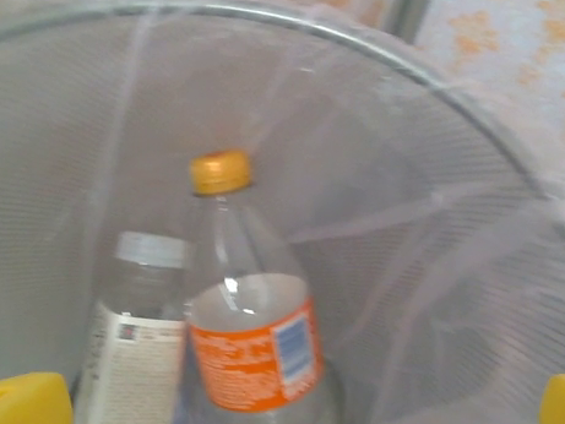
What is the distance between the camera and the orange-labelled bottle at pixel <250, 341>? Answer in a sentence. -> The orange-labelled bottle at pixel <250, 341> sits 24.8 cm from the camera.
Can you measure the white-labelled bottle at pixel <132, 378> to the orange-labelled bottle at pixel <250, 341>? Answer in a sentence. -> The distance separating the white-labelled bottle at pixel <132, 378> and the orange-labelled bottle at pixel <250, 341> is roughly 7.0 cm.
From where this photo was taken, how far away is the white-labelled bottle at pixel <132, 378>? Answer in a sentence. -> From the viewpoint of this photo, the white-labelled bottle at pixel <132, 378> is 26.2 cm away.
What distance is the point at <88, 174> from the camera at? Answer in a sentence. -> From the viewpoint of this photo, the point at <88, 174> is 23.5 cm away.
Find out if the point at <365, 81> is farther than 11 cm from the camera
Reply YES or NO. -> YES
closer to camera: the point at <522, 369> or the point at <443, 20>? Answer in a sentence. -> Of the point at <522, 369> and the point at <443, 20>, the one in front from the camera's view is the point at <522, 369>.
